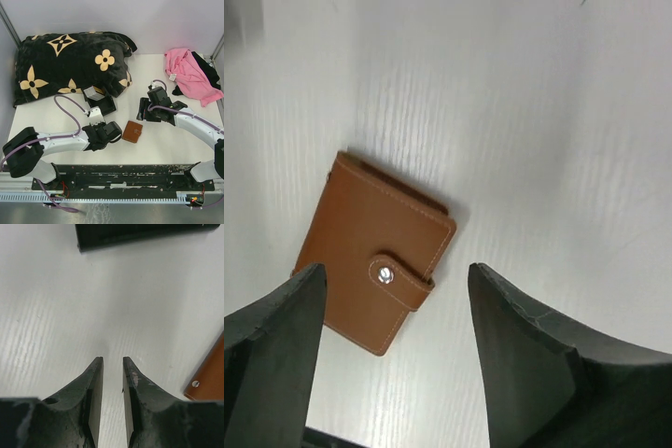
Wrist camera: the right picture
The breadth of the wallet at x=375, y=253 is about 8.1 cm.
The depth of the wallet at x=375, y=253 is 23.1 cm.
